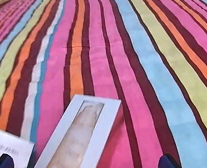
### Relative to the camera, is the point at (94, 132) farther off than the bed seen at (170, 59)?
no

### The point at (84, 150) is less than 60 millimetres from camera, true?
no

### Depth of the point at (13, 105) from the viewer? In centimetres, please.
I'd estimate 21.1 centimetres.

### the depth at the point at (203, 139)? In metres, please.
Close to 0.146 metres.

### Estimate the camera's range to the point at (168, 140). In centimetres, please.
15.2 centimetres from the camera.

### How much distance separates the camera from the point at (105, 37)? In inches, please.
Approximately 11.7 inches.

